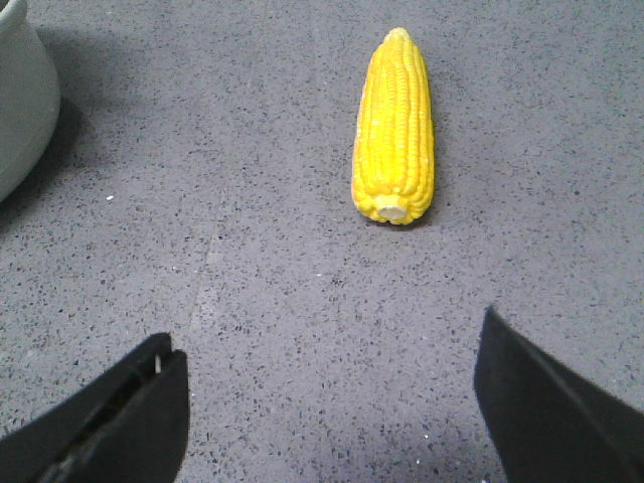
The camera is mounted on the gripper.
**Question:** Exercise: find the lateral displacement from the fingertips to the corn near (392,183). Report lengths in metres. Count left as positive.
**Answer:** -0.039

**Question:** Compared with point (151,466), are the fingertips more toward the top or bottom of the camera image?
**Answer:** top

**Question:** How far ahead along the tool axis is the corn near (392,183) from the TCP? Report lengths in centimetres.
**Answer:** 18.3

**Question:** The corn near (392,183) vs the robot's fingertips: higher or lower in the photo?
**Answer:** higher

